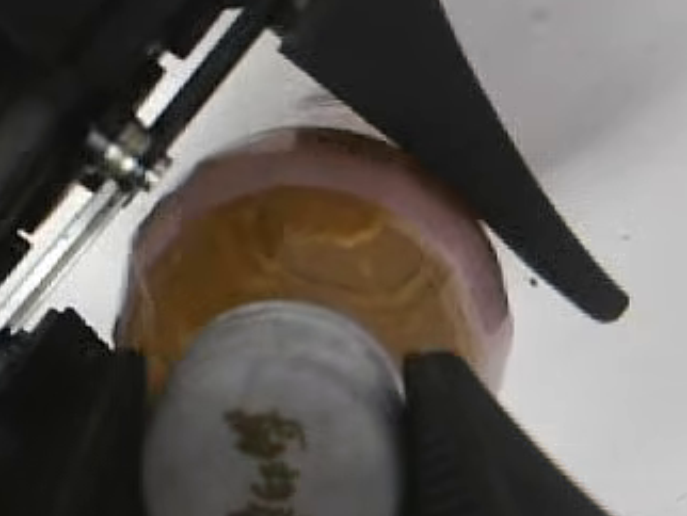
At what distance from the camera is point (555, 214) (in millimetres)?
159

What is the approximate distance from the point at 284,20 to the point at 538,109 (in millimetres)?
183

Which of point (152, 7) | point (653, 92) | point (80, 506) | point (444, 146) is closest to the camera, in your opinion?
point (80, 506)

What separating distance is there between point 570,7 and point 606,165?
0.048 m

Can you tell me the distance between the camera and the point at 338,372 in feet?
0.348

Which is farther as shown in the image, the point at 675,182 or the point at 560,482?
the point at 675,182

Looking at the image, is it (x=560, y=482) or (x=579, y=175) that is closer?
(x=560, y=482)

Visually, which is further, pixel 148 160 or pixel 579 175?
pixel 579 175

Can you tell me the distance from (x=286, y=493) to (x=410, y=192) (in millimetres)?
55

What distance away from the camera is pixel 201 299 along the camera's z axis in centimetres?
14.3

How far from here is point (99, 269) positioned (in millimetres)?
332

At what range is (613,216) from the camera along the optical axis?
32.1 centimetres

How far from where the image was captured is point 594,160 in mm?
319

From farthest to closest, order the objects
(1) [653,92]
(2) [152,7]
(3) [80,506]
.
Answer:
(1) [653,92] > (2) [152,7] > (3) [80,506]

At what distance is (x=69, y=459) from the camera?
3.60 inches

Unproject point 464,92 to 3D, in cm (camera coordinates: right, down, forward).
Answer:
(1.7, -2.4, 14.9)

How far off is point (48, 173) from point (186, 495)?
4.8 centimetres

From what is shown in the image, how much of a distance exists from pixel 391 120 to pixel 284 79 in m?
0.173

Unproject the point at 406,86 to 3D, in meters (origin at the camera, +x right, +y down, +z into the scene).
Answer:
(0.009, -0.024, 0.148)

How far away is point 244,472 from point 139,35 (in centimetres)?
5.8

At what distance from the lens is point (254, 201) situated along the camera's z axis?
145 millimetres

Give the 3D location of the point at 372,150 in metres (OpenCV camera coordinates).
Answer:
(0.004, -0.016, 0.154)

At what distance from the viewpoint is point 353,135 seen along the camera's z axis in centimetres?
15.9
